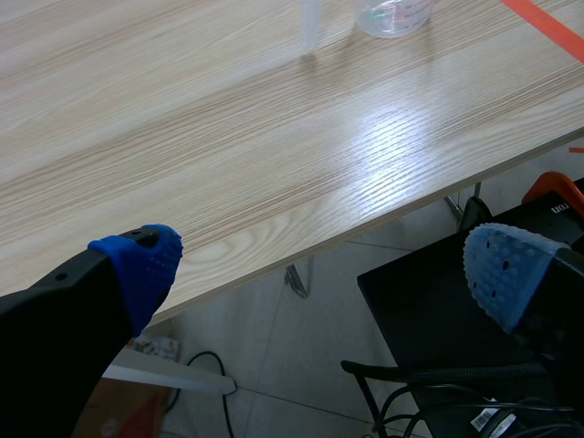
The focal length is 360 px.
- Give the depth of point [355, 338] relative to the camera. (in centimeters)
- 93.4cm or so.
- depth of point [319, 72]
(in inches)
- It's 13.7in away.
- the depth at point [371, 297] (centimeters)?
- It's roughly 48.3cm from the lens.
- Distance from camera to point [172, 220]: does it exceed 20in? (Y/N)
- N
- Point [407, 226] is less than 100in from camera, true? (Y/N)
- Y
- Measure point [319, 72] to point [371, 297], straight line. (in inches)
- Approximately 11.5in.
